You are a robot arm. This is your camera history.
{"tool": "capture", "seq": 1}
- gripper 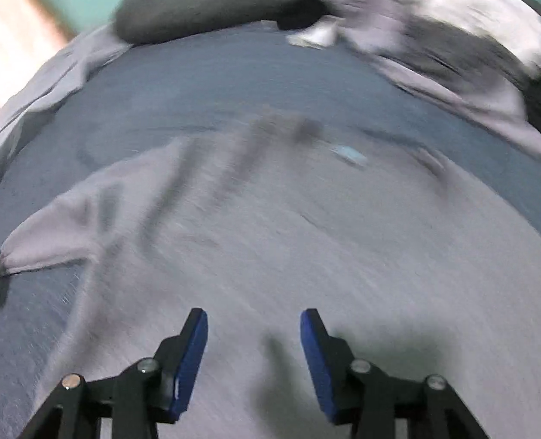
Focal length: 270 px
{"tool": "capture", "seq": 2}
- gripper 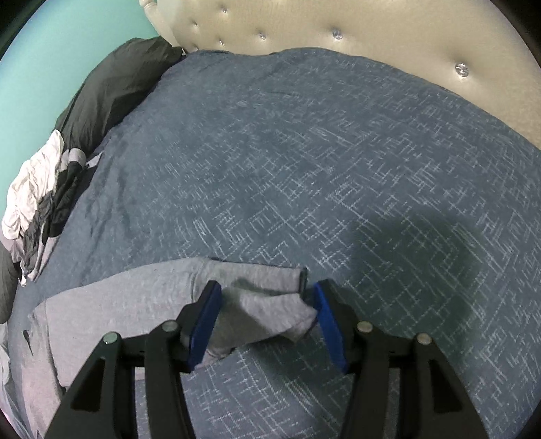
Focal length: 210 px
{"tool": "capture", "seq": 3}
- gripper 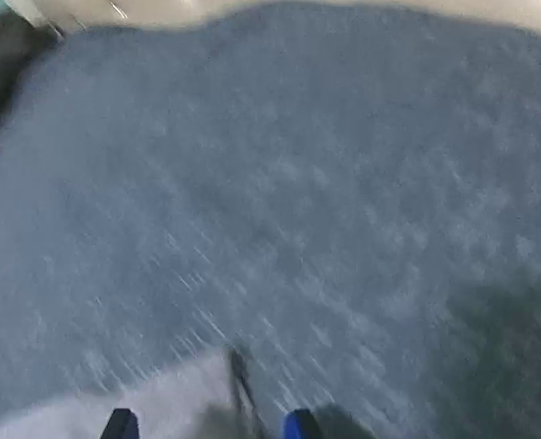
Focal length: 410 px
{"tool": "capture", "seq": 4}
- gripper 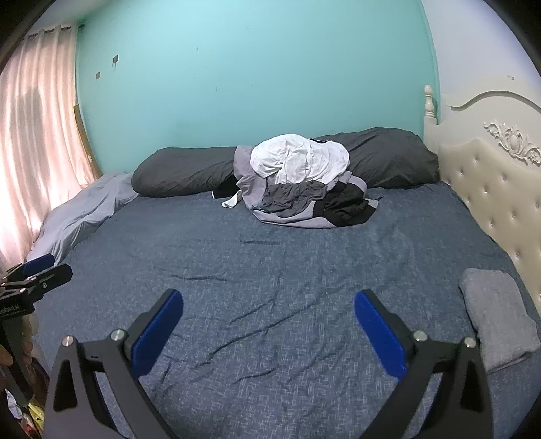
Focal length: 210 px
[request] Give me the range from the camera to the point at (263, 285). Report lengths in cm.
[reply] approx. 53.2 centimeters
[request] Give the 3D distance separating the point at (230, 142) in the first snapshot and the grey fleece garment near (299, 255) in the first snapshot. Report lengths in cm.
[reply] approx. 15.5 centimeters
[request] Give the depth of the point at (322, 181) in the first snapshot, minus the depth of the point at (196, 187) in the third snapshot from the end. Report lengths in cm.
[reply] 3.3 centimeters
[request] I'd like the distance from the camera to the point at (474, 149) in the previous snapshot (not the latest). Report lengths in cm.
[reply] approx. 16.1 centimeters
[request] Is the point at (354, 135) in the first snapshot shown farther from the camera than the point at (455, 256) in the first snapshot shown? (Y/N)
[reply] Y
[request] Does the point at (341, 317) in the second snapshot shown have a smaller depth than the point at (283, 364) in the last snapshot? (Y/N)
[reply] Y
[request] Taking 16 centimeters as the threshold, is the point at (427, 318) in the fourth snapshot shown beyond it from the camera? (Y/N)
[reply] Y
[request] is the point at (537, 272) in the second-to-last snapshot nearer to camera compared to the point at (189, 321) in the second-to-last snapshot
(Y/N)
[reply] Y
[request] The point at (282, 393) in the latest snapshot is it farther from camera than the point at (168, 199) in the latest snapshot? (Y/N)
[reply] N
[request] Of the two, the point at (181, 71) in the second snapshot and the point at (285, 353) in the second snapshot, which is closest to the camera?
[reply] the point at (285, 353) in the second snapshot
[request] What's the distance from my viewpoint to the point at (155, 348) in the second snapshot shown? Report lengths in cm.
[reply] approx. 5.7 centimeters
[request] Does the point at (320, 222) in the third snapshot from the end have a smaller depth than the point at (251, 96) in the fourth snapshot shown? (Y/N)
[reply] Y
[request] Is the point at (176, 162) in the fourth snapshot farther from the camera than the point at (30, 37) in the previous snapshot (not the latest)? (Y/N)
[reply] Y
